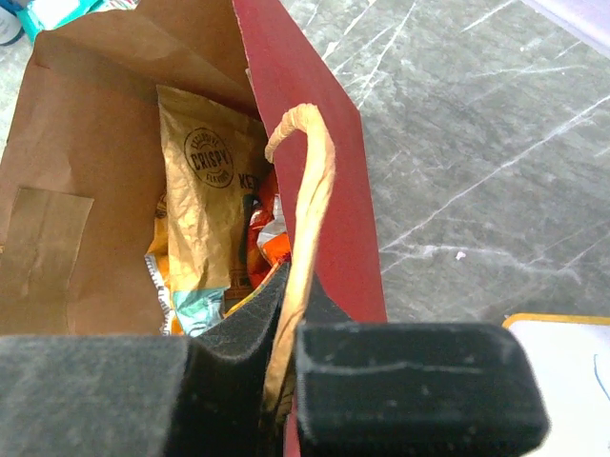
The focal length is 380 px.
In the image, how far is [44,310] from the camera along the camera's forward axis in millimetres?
240

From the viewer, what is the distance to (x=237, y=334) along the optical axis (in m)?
0.082

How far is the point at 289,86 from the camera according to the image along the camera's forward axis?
0.185 meters

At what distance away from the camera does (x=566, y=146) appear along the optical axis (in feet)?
1.252

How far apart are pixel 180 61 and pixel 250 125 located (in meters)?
0.089

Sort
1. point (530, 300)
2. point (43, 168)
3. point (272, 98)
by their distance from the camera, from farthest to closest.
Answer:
point (530, 300) → point (43, 168) → point (272, 98)

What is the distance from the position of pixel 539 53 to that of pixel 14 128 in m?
0.464

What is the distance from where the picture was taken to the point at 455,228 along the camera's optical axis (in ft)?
1.291

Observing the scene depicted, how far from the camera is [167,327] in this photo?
30.1 cm

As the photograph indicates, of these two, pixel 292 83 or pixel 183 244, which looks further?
pixel 183 244

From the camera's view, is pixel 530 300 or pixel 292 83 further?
pixel 530 300

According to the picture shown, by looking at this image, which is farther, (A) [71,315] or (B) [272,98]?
(A) [71,315]

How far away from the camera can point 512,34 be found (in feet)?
1.309

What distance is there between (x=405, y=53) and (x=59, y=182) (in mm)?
361

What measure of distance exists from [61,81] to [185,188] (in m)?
0.088

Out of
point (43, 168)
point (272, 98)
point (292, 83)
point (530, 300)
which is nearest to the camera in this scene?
point (272, 98)

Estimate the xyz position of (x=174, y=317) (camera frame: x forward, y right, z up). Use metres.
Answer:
(0.298, -0.110, -0.073)

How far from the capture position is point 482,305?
0.383 meters

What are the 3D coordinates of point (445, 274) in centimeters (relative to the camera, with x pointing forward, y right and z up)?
(39.1, 14.0, -5.1)

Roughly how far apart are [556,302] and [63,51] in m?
0.448

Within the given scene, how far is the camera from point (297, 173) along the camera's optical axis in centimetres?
16.0

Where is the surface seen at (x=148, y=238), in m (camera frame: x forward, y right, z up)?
(0.301, -0.132, -0.010)

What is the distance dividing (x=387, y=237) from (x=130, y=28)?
0.298 meters
